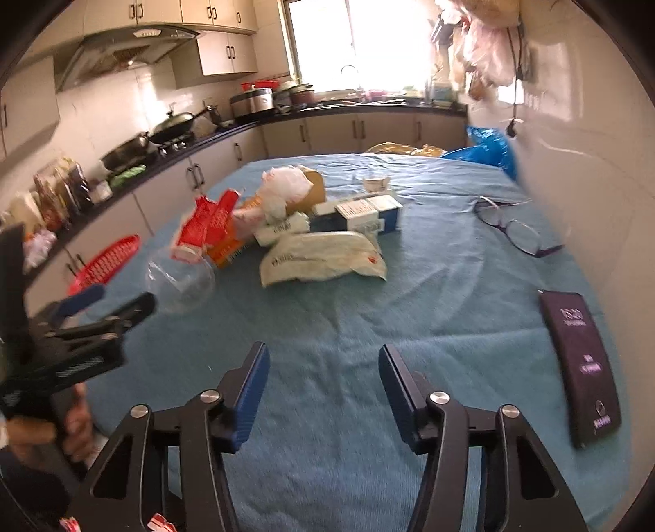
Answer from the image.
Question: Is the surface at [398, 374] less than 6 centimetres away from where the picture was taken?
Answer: no

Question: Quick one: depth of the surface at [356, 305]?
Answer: That's 22.6 centimetres.

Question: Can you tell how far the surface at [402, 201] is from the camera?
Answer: Looks like 37.9 centimetres.

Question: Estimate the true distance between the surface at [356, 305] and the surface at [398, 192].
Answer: About 27.5 centimetres apart.

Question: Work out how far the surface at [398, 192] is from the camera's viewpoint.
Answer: Its depth is about 40.7 centimetres.

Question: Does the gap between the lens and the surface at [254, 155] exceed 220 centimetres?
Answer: no

